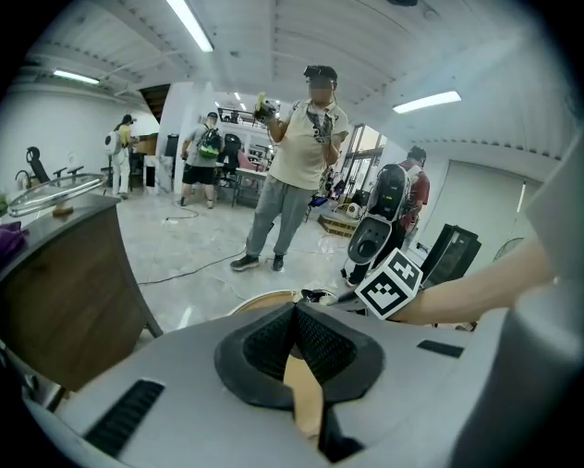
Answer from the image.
<question>Tell me how far into the scene the surface at (199, 149) sits, measured from the camera. Report lengths in centimeters.</question>
<answer>170</answer>
<question>Distance, the surface at (224, 245) to the surface at (198, 129), in centimeters?</question>
<answer>183</answer>
<question>distance camera the surface at (197, 137)
Report lengths in centimeters.</question>
<answer>162</answer>
